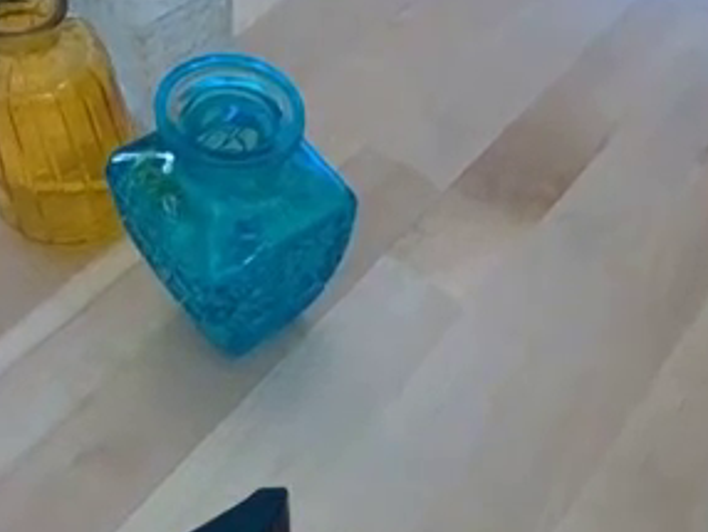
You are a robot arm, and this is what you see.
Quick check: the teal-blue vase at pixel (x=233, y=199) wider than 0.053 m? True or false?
true
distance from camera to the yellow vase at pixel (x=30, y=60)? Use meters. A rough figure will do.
~0.28 m
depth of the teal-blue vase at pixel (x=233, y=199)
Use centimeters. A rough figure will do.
~27 cm
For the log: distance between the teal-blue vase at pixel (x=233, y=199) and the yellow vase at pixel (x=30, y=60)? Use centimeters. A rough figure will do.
~9 cm
